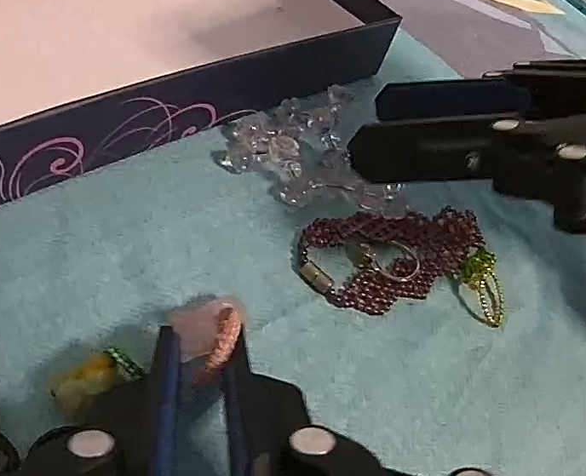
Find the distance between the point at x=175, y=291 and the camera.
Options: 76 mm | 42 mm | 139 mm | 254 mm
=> 139 mm
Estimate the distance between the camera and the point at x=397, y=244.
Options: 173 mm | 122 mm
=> 173 mm
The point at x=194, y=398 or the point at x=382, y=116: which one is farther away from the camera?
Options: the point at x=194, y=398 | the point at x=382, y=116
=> the point at x=382, y=116
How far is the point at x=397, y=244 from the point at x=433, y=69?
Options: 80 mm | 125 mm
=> 125 mm
